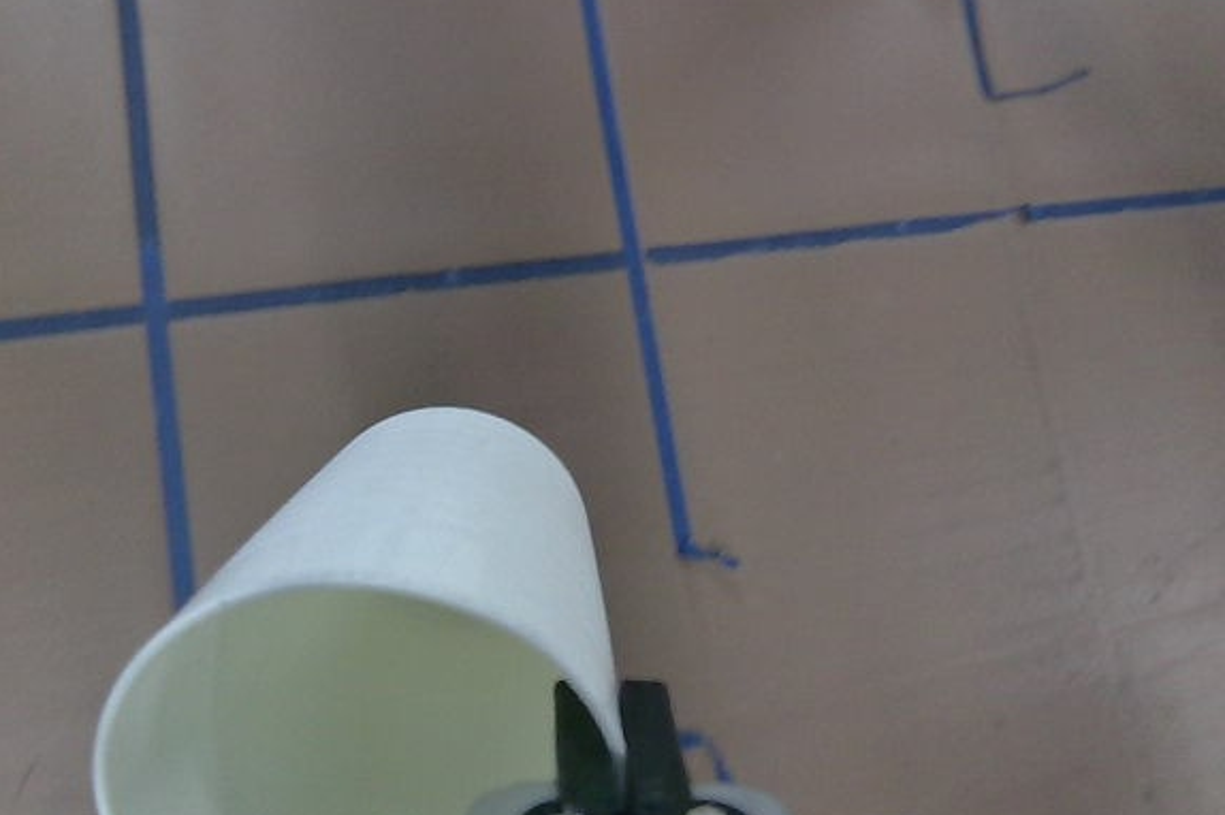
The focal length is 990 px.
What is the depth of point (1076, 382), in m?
0.584
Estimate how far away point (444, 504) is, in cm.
16.2
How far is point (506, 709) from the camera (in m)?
0.194
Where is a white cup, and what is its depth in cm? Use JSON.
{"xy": [355, 679], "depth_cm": 19.9}
